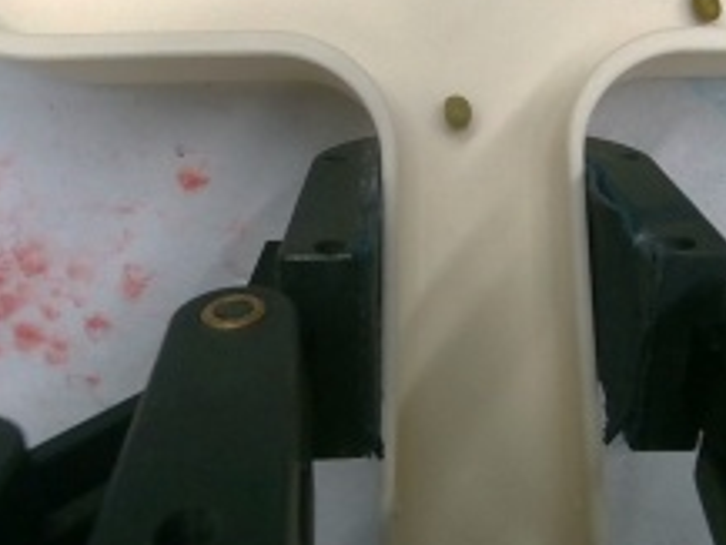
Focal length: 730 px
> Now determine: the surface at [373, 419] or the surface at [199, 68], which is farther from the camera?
the surface at [199, 68]
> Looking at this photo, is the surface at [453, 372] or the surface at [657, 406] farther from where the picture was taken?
the surface at [453, 372]
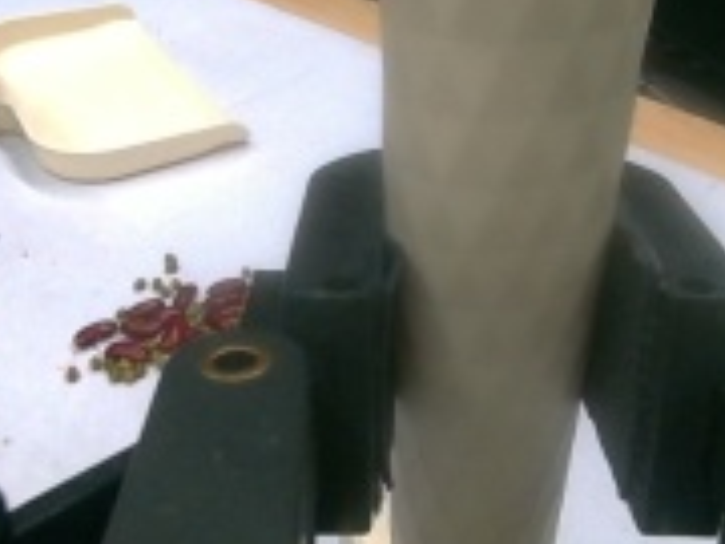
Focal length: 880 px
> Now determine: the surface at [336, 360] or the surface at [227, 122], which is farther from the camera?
the surface at [227, 122]
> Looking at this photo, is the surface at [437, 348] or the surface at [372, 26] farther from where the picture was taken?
the surface at [372, 26]
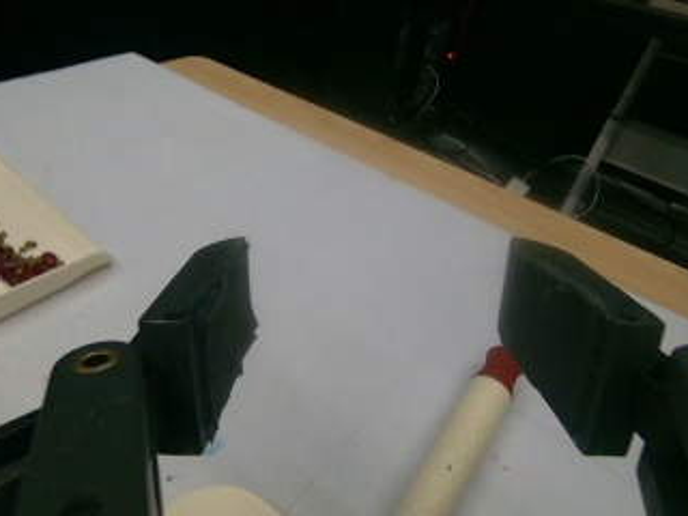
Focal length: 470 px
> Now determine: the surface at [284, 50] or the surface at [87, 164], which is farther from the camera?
the surface at [284, 50]
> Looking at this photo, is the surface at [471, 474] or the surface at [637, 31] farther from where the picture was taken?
the surface at [637, 31]
